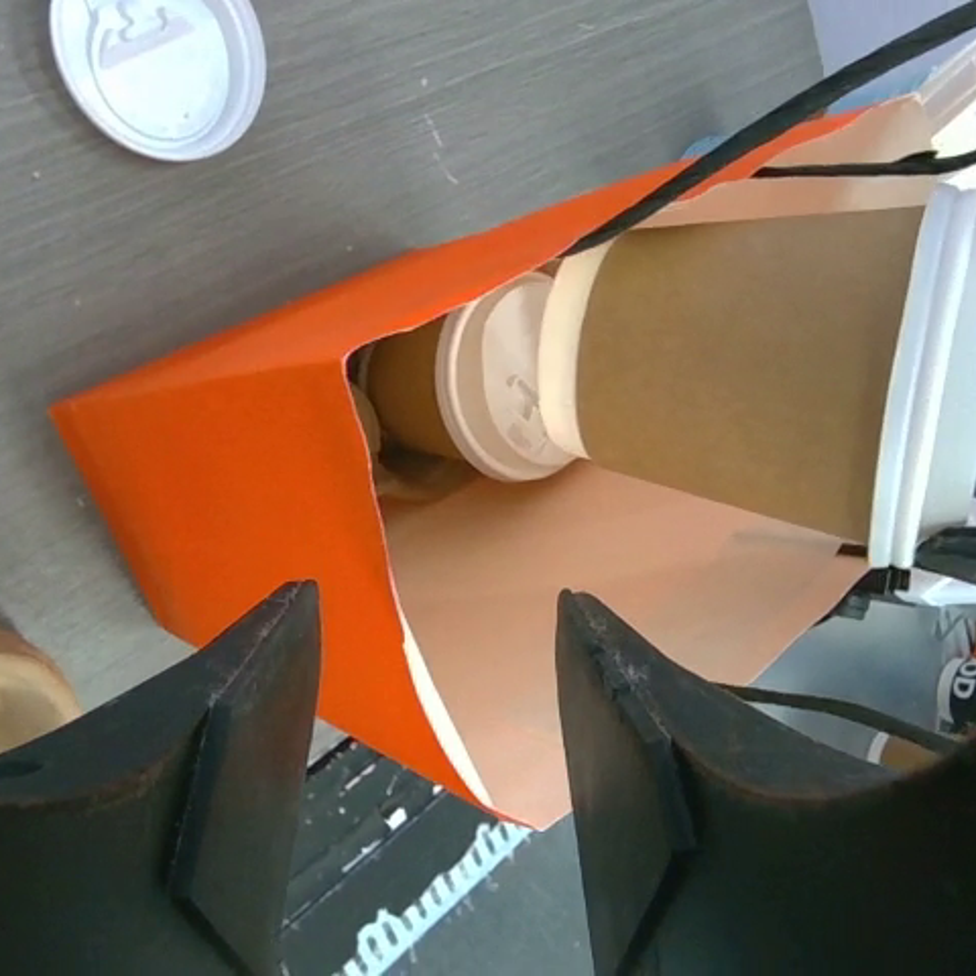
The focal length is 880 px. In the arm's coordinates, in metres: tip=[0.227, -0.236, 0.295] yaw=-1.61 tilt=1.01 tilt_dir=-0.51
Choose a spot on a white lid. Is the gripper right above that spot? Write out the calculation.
White lid: at (159, 59)
Spot straight below the gripper: (64, 528)
Offset right in the image ≈ 0.036 m
Offset up in the image ≈ 0.205 m
Image right, in the arm's axes = (cos(yaw), sin(yaw)) = (cos(-1.61), sin(-1.61)) = (-0.039, -0.999)
Image up, in the arm's axes = (-sin(yaw), cos(yaw)) = (0.999, -0.039)
Move = offset right × image right + offset up × image up = 0.036 × (-0.039, -0.999) + 0.205 × (0.999, -0.039) = (0.203, -0.044) m
Goal = tip + move = (0.227, -0.236) + (0.203, -0.044) = (0.430, -0.280) m
Distance to move = √(0.203² + (-0.044)²) = 0.208 m
Lined up (within 0.02 m)? 0.208 ≥ 0.02, so no
